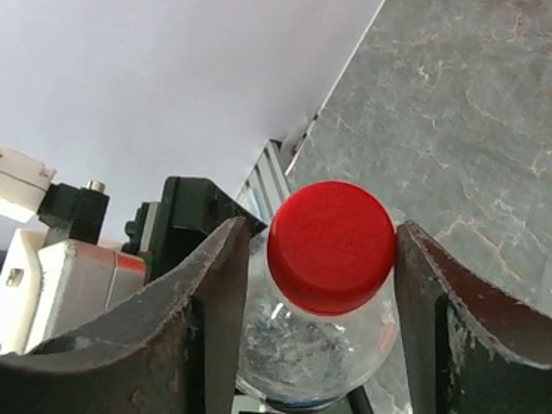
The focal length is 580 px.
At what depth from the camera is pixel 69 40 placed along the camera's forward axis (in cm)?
64.9

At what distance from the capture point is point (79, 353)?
74 mm

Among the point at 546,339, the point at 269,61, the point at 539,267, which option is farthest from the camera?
the point at 269,61

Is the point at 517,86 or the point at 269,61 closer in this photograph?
the point at 517,86

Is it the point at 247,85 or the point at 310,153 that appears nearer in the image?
the point at 310,153

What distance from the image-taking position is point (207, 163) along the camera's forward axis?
0.798 m

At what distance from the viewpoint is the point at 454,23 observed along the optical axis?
494mm

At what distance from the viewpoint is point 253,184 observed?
0.808 m

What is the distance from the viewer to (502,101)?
1.399 feet

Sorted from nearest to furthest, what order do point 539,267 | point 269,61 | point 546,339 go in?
point 546,339 < point 539,267 < point 269,61

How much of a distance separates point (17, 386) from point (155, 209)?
193mm

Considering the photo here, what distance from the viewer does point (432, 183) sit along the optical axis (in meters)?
0.481

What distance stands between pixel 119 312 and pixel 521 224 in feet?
1.165

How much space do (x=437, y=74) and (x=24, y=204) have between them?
0.417 meters

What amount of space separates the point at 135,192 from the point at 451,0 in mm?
486

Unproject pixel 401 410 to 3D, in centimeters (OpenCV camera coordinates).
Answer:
(2.2, 3.6, 10.4)

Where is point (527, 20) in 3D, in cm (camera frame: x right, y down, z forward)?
(19.1, -14.2, 41.8)

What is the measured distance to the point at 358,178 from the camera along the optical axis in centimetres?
58.2

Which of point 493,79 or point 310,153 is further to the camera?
point 310,153

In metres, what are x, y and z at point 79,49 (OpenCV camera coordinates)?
(-0.219, -0.176, 0.658)

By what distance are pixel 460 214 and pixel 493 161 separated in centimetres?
4.9

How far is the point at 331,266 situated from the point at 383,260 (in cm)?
1.2

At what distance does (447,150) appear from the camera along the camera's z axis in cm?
47.3
